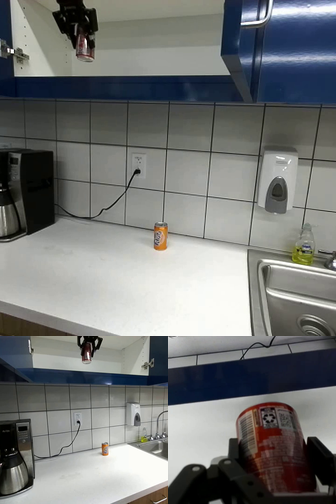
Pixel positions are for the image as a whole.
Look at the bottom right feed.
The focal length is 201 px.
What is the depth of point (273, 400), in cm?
24.1
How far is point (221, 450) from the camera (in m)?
0.31
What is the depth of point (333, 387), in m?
0.23
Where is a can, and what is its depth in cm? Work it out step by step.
Pixel: (270, 437)
Endpoints: (244, 458), (304, 442)
Apparent size = √((304 − 244)² + (458 − 442)²) = 62 px
Real size ≈ 4.7 cm
Distance = focal length × real size / apparent size = 201 × 4.7 / 62 = 15.2 cm
